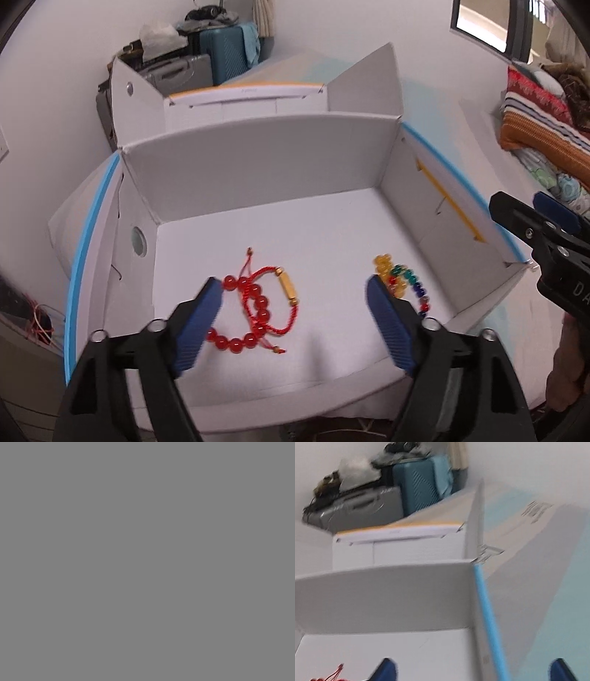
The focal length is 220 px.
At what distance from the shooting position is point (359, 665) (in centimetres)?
28.1

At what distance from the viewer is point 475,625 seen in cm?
29.1

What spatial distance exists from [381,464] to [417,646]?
3.198 ft

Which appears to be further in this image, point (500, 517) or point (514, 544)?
point (500, 517)

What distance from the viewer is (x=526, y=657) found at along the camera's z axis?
26.7 cm

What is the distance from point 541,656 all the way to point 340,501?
3.005ft

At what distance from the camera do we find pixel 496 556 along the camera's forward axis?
569 millimetres

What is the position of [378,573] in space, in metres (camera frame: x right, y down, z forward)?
(-0.087, 0.014, 0.287)

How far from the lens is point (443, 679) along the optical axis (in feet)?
0.829

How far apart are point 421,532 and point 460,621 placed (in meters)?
0.265

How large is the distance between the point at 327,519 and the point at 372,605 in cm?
61.5

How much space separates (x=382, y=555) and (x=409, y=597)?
0.802 ft

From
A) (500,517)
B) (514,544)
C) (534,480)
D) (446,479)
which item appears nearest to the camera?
(514,544)

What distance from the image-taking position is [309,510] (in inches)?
32.13

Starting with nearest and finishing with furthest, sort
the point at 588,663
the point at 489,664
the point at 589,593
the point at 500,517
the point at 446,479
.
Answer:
the point at 489,664 < the point at 588,663 < the point at 589,593 < the point at 500,517 < the point at 446,479

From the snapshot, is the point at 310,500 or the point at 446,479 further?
the point at 446,479

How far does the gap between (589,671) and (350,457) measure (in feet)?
3.704

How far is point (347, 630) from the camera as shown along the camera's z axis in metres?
0.335

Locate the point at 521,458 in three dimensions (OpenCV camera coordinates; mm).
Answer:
(422, -617, 1107)

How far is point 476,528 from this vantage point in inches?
12.53

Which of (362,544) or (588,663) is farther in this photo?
(362,544)

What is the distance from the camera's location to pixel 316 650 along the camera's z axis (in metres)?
0.310

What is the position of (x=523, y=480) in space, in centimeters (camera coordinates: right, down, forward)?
(44.7, -49.2, 115.3)
